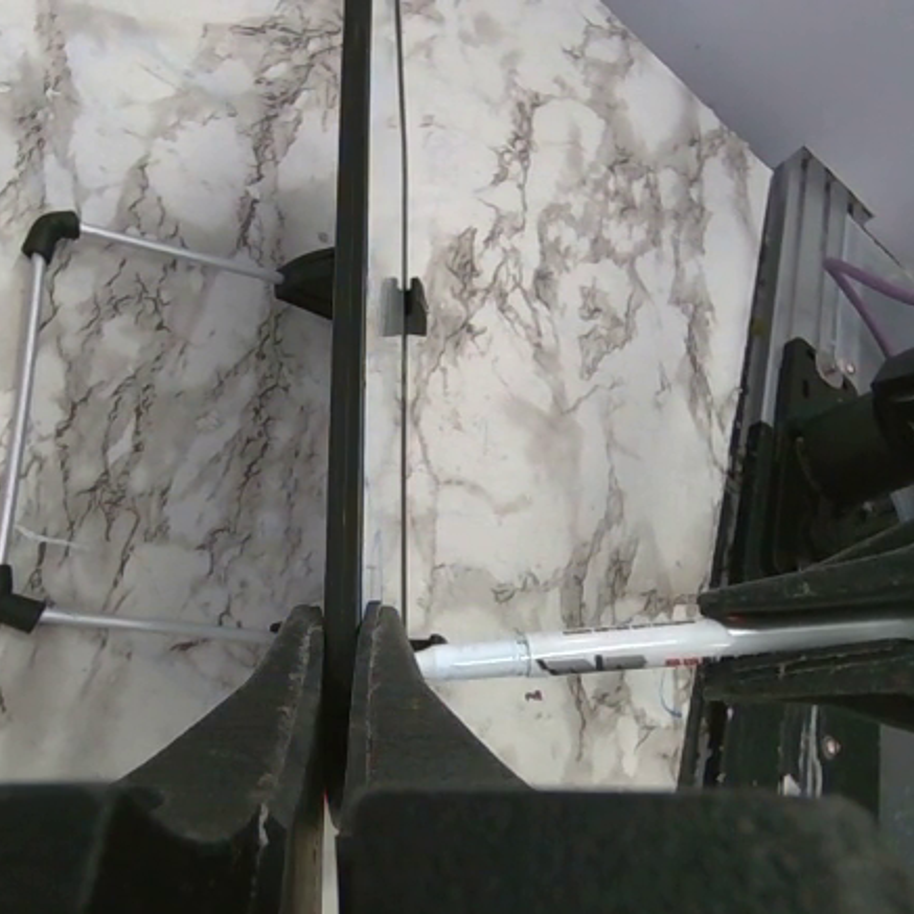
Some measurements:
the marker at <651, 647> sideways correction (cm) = right: 6.5
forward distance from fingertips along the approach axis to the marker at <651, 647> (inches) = 0.9
